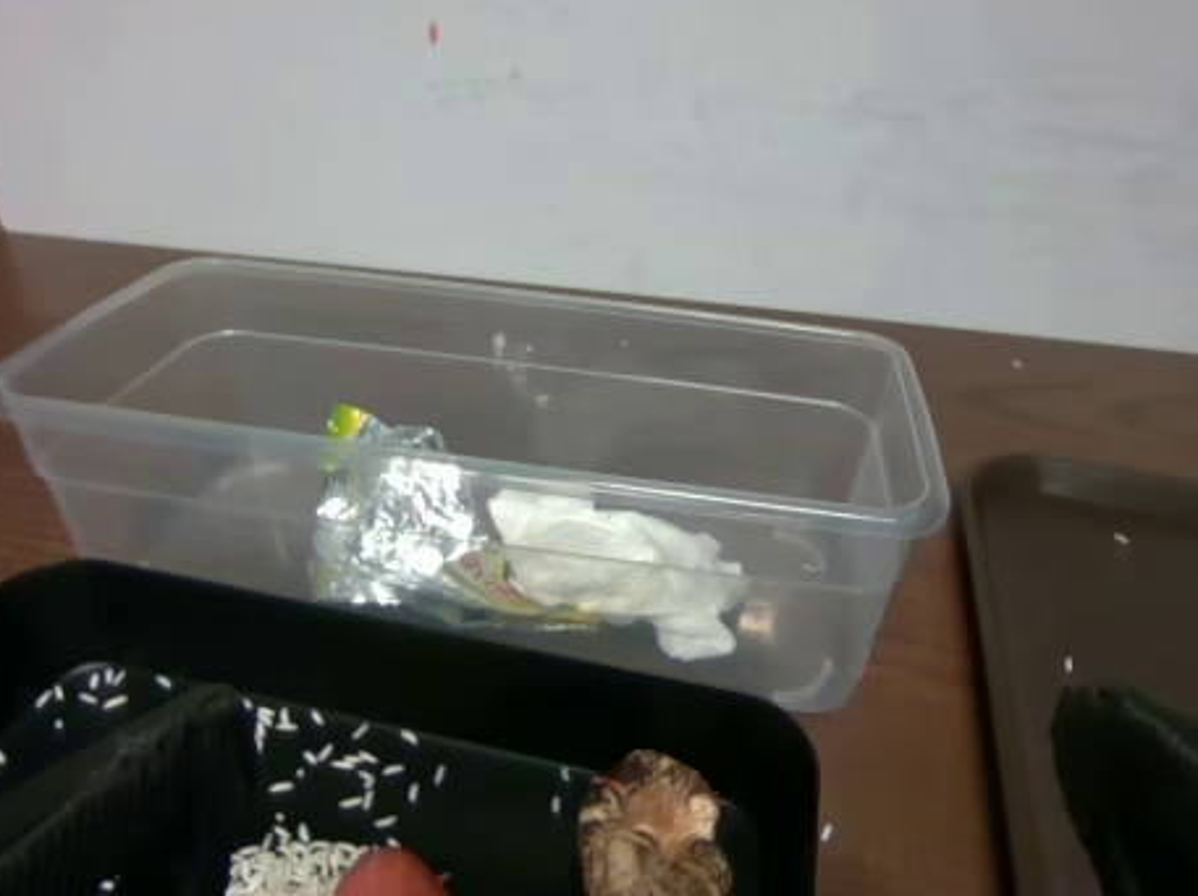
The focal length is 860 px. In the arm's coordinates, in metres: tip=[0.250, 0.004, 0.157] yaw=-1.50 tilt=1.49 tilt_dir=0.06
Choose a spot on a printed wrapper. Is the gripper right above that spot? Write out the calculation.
Printed wrapper: at (397, 509)
Going straight down, the gripper lands: below the image
Gap right in the image ~ -0.077 m
Gap up in the image ~ 0.164 m
Image right, in the arm's axes = (cos(yaw), sin(yaw)) = (cos(-1.50), sin(-1.50)) = (0.071, -0.997)
Image up, in the arm's axes = (-sin(yaw), cos(yaw)) = (0.997, 0.071)
Move = gap right * image right + gap up * image up = -0.077 * (0.071, -0.997) + 0.164 * (0.997, 0.071) = (0.158, 0.088) m
Target = tip + move = (0.250, 0.004) + (0.158, 0.088) = (0.408, 0.092) m
Length of the move = sqrt(0.158**2 + 0.088**2) = 0.181 m
Lined up (within 0.02 m)? 0.181 >= 0.02, so no
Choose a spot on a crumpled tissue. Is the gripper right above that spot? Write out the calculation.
Crumpled tissue: at (612, 561)
Going straight down, the gripper lands: below the image
Gap right in the image ~ -0.004 m
Gap up in the image ~ 0.156 m
Image right, in the arm's axes = (cos(yaw), sin(yaw)) = (cos(-1.50), sin(-1.50)) = (0.071, -0.997)
Image up, in the arm's axes = (-sin(yaw), cos(yaw)) = (0.997, 0.071)
Move = gap right * image right + gap up * image up = -0.004 * (0.071, -0.997) + 0.156 * (0.997, 0.071) = (0.155, 0.015) m
Target = tip + move = (0.250, 0.004) + (0.155, 0.015) = (0.405, 0.019) m
Length of the move = sqrt(0.155**2 + 0.015**2) = 0.156 m
Lined up (within 0.02 m)? 0.156 >= 0.02, so no
